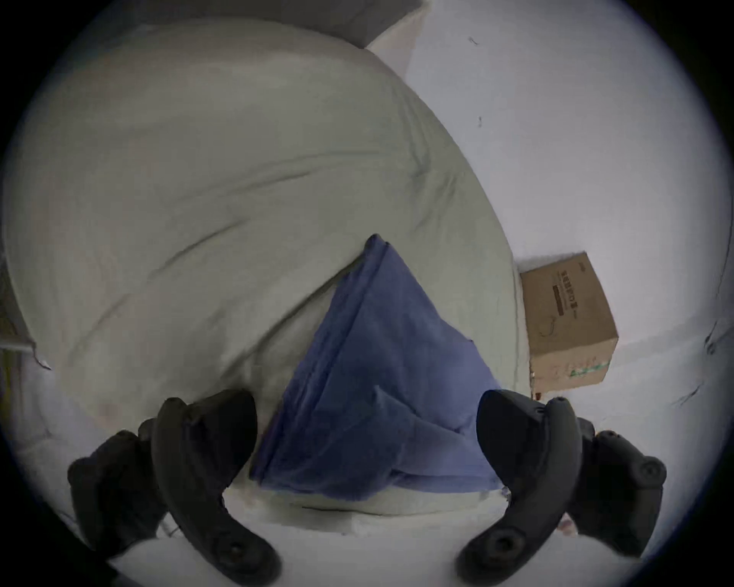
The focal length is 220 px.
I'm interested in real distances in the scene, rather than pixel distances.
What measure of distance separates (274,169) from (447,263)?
22.6cm

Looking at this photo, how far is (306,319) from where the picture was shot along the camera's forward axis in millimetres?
109

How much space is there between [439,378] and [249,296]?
6.75 inches

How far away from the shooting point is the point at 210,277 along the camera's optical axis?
0.080 metres

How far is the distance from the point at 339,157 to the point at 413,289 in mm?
134

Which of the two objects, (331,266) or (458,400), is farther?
(458,400)

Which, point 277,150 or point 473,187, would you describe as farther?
point 473,187

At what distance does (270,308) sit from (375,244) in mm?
98

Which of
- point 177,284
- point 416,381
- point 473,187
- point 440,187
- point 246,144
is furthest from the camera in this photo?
point 473,187

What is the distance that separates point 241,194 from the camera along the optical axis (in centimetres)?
9.8

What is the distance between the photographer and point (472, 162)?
0.849 meters

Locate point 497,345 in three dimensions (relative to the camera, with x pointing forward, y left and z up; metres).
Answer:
(0.379, -0.262, -0.102)

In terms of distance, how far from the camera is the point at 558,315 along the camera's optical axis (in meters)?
0.833

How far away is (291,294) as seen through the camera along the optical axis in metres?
0.107

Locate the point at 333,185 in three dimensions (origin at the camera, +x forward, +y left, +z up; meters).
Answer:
(0.152, 0.026, 0.084)

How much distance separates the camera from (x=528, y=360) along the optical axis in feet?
2.696

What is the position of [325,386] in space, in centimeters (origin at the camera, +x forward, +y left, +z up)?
(10.5, 2.1, -4.8)

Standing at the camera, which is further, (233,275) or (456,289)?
(456,289)

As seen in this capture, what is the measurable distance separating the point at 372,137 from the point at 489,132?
910mm

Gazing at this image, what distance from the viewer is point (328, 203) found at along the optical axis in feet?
0.469

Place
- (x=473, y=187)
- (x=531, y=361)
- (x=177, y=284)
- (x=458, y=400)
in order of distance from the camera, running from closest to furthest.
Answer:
(x=177, y=284), (x=458, y=400), (x=473, y=187), (x=531, y=361)

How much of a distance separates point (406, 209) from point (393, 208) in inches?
1.13

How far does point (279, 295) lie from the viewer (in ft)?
0.336
